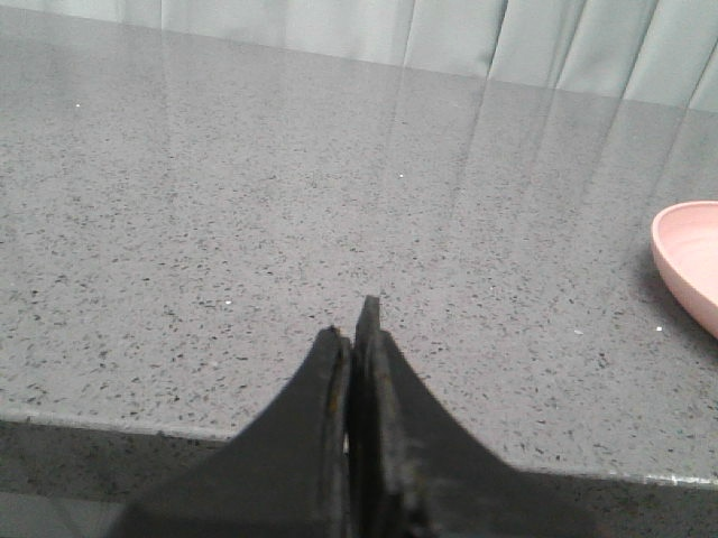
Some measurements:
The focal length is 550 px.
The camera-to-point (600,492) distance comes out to 18.7 centimeters.
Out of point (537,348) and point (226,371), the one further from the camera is point (537,348).
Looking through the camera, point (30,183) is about 30.7 centimeters away.
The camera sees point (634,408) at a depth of 21.5 centimeters.
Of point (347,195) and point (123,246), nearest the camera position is point (123,246).
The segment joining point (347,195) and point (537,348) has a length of 16.1 centimeters.
